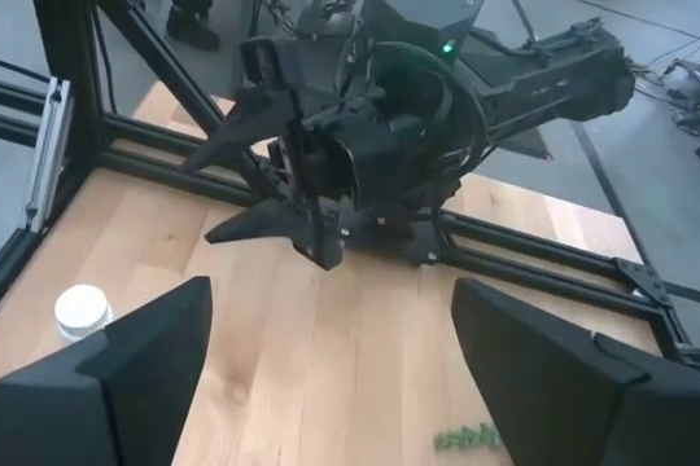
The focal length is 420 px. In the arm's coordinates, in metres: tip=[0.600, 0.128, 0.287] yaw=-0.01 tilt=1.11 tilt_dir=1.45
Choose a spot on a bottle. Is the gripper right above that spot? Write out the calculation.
Bottle: at (83, 311)
Spot straight below the gripper: below the picture
Error right in the picture ≈ -0.126 m
Error up in the picture ≈ 0.109 m
Picture right, in the arm's axes = (cos(yaw), sin(yaw)) = (cos(-0.01), sin(-0.01)) = (1.000, -0.010)
Picture up, in the arm's axes = (-sin(yaw), cos(yaw)) = (0.010, 1.000)
Move = error right × picture right + error up × picture up = -0.126 × (1.000, -0.010) + 0.109 × (0.010, 1.000) = (-0.125, 0.110) m
New position = tip + move = (0.600, 0.128) + (-0.125, 0.110) = (0.475, 0.238) m
Length of the move = √((-0.125)² + 0.110²) = 0.167 m
Lined up (within 0.02 m)? 0.167 ≥ 0.02, so no
